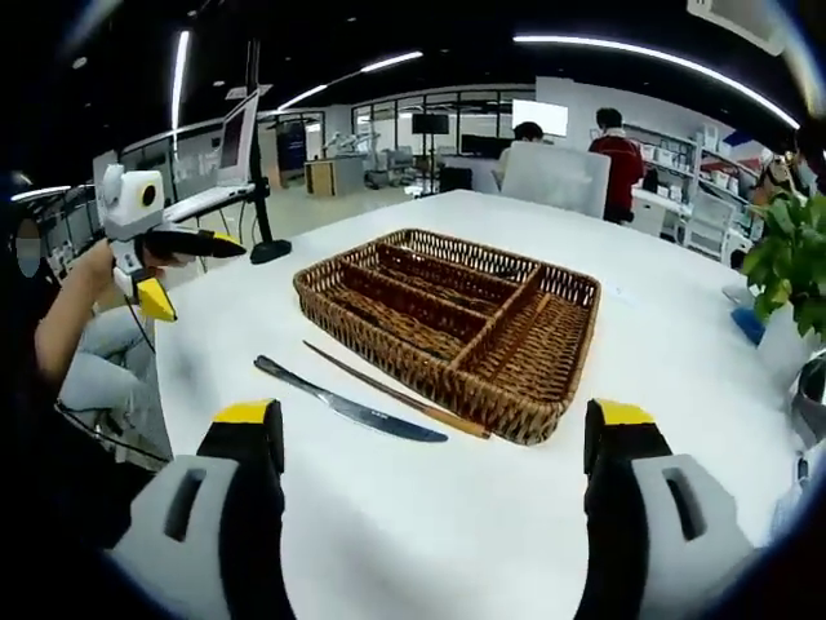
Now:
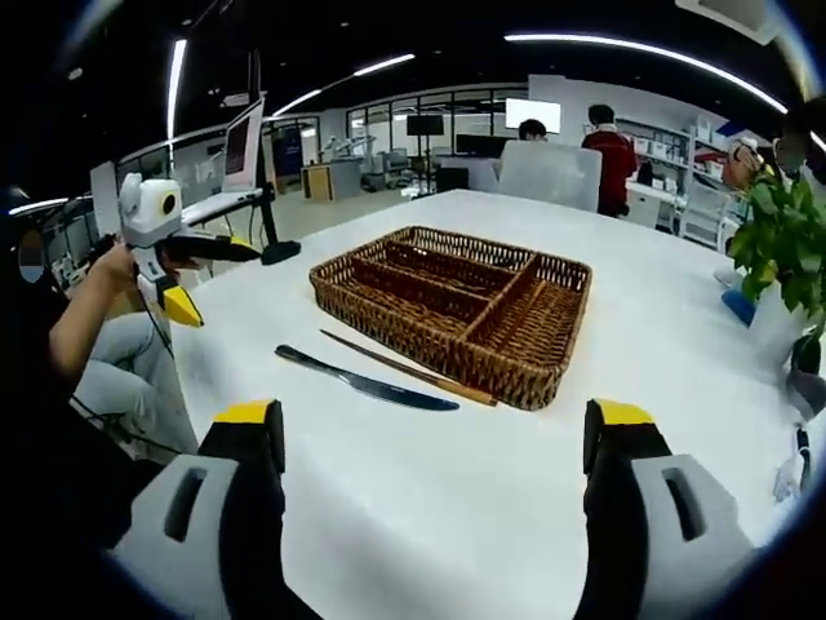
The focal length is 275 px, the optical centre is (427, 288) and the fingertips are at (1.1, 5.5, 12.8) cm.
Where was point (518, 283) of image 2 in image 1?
[519, 298]
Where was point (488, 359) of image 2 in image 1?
[482, 390]
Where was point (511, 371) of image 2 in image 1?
[508, 406]
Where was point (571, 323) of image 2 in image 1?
[576, 345]
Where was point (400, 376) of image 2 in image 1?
[385, 399]
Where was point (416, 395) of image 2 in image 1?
[400, 422]
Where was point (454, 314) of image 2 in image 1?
[448, 330]
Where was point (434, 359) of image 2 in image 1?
[422, 383]
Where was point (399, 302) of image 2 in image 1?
[389, 314]
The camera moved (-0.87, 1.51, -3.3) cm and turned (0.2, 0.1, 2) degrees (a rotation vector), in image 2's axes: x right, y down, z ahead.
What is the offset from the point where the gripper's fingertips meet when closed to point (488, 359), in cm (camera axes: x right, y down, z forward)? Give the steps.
Same point in image 1: (482, 390)
Lens distortion: too large to triangulate
Estimated depth ≈ 22.7 cm
Right of the camera ≈ 5.2 cm
Down from the camera ≈ 6.2 cm
From the fingertips = (right, down, depth) − fingertips = (5.2, 6.2, 22.7) − (1.1, 5.5, 12.8) = (4.1, 0.7, 9.9) cm
Would closing now pinch that exact spot? no
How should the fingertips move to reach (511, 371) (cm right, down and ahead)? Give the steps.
Same point in image 1: (508, 406)
Lens distortion: too large to triangulate
Estimated depth ≈ 21.8 cm
Right of the camera ≈ 7.1 cm
Down from the camera ≈ 7.1 cm
From the fingertips = (right, down, depth) − fingertips = (7.1, 7.1, 21.8) − (1.1, 5.5, 12.8) = (6.0, 1.6, 9.0) cm
Would closing now pinch that exact spot? no
